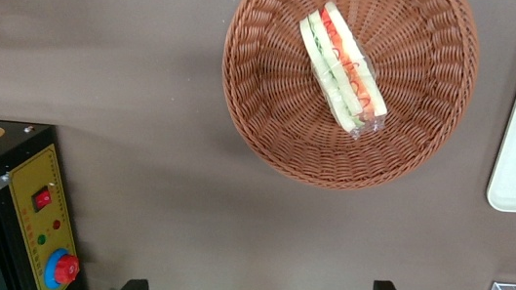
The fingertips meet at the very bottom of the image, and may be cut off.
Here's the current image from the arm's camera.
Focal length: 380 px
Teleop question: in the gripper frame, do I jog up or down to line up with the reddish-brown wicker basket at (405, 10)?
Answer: Shift up.
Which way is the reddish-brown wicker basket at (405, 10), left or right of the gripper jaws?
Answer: Right!
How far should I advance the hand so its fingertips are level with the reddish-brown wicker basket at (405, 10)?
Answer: The reddish-brown wicker basket at (405, 10): 0.312 meters.
